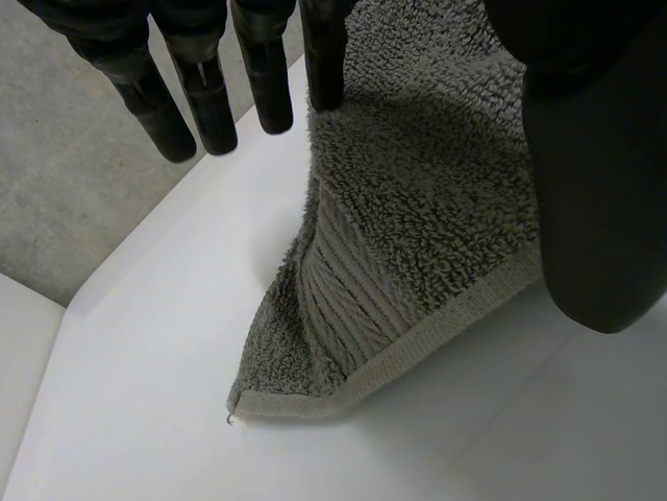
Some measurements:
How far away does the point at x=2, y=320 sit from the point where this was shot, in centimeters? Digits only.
45.1

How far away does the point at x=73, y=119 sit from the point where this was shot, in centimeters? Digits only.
49.4

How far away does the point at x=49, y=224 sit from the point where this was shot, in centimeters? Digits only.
52.4

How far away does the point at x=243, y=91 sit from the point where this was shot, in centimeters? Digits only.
55.7

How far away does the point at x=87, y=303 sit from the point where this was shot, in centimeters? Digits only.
48.0

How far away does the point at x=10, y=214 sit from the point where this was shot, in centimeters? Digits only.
50.3

